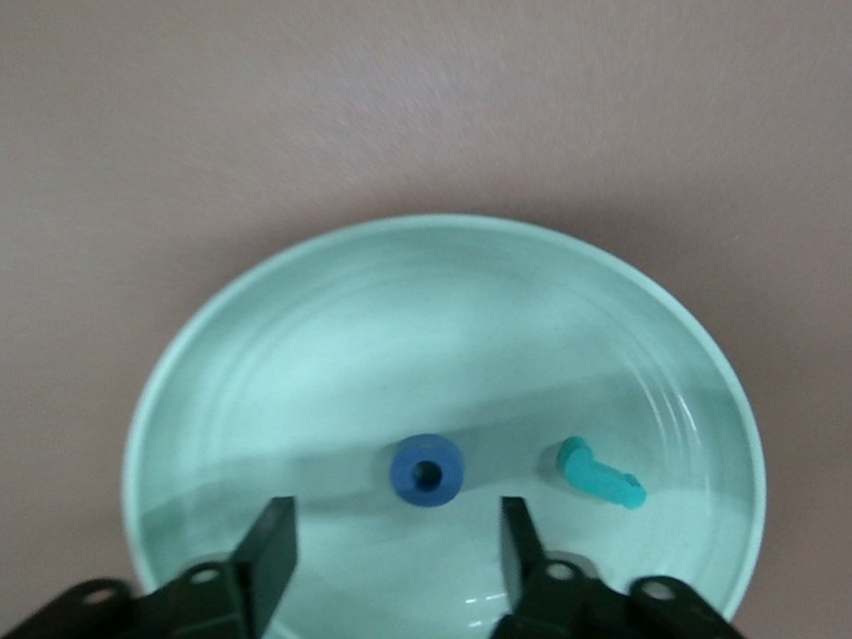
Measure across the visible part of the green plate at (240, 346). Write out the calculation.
True size: about 18.2 cm
Edges: (131, 427), (755, 427)
Size in the image = 755 - 131 = 624 px
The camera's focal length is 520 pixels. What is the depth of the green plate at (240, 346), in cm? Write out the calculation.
Distance from the camera = focal length * true size / size in the image = 520 * 18.2 / 624 = 15.2 cm
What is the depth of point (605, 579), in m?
0.188
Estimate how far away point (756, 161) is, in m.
0.156
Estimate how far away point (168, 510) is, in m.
0.169
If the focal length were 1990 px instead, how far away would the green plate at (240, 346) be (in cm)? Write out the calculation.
Distance from the camera = focal length * true size / size in the image = 1990 * 18.2 / 624 = 58.0 cm
